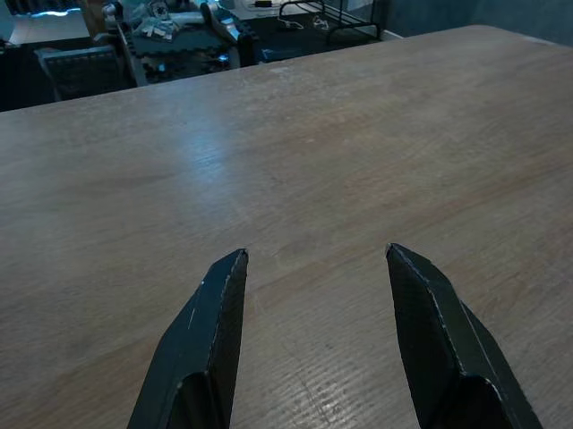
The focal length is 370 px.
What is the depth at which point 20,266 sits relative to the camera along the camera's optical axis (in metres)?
0.260

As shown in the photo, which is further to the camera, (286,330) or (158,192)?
(158,192)

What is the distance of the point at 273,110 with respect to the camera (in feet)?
1.470

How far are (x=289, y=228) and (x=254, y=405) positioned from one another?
5.35 inches

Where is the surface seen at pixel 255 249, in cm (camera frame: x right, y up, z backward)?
(-2.5, -2.6, -26.9)

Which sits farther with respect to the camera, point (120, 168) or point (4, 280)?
point (120, 168)

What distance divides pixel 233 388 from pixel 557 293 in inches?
9.80

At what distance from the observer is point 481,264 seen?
0.852ft

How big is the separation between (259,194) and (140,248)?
0.107 metres

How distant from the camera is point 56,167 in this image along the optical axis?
35.6 cm

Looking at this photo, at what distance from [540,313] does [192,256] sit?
23.5 centimetres

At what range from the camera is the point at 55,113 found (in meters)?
0.442

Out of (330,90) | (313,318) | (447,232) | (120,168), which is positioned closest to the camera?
(313,318)

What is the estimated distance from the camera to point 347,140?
39.1cm

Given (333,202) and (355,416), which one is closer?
(355,416)

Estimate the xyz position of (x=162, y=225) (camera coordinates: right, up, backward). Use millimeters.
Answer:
(-102, -8, -291)

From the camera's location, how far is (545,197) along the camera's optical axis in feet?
1.036

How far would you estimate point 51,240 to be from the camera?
0.280 meters

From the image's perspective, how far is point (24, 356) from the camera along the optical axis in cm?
20.9

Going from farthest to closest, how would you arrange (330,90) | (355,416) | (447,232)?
1. (330,90)
2. (447,232)
3. (355,416)

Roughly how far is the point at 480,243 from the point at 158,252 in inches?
9.49

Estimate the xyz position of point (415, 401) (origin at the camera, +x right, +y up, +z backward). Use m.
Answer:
(0.028, -0.042, -0.081)

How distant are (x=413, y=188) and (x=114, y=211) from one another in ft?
0.854
